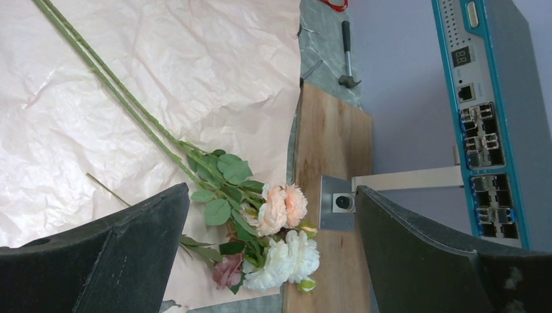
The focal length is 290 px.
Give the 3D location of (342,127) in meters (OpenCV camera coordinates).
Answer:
(0.138, -0.060, 0.595)

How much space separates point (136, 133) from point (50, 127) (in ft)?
0.275

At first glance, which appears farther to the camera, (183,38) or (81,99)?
(183,38)

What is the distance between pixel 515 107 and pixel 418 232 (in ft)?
0.936

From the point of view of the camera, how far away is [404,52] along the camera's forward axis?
0.603 meters

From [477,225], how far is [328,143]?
0.321 m

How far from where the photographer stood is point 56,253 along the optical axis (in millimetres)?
64

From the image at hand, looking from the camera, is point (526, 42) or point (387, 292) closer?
point (387, 292)

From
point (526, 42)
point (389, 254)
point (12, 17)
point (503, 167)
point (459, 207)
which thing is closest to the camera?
point (389, 254)

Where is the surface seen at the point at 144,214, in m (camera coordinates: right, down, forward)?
(-0.047, 0.021, 0.104)

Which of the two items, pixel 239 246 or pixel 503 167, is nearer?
pixel 503 167

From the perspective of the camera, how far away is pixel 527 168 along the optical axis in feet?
0.883

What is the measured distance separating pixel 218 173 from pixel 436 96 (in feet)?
1.482

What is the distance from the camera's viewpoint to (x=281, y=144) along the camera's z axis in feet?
1.632

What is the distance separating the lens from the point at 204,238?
1.285 ft

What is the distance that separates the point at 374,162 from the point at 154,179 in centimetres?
48.0

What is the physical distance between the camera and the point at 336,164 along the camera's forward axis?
0.566 m

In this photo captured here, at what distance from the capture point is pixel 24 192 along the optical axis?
0.894 feet

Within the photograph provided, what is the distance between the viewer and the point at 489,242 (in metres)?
0.075

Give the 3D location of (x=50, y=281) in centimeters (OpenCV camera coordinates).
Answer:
(-4.9, 2.7, 6.2)

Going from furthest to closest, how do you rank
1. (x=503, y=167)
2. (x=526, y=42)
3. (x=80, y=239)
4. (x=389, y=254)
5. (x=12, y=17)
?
(x=526, y=42), (x=12, y=17), (x=503, y=167), (x=389, y=254), (x=80, y=239)

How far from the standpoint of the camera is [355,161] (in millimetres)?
609

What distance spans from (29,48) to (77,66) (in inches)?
1.66
